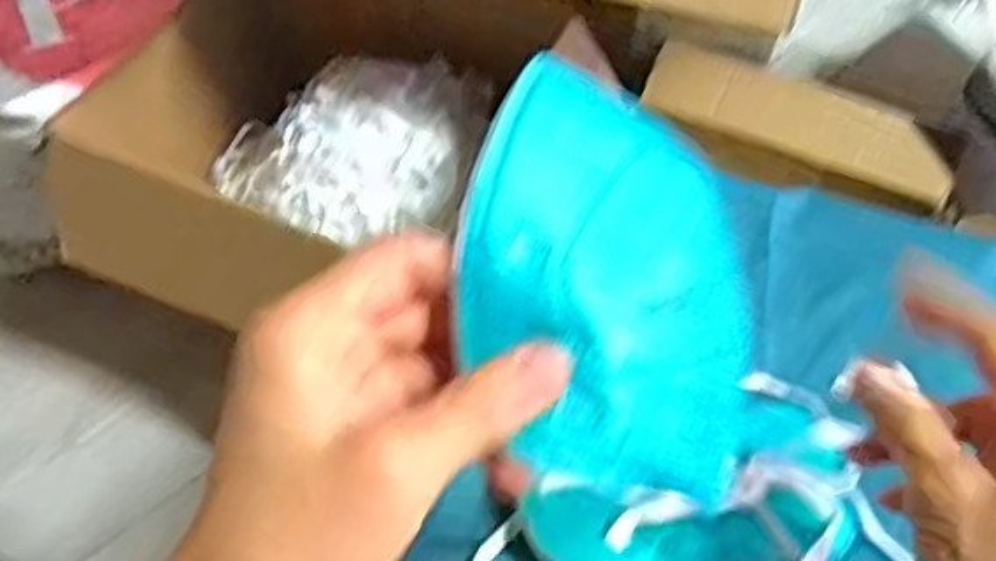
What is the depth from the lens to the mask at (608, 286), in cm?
30.5
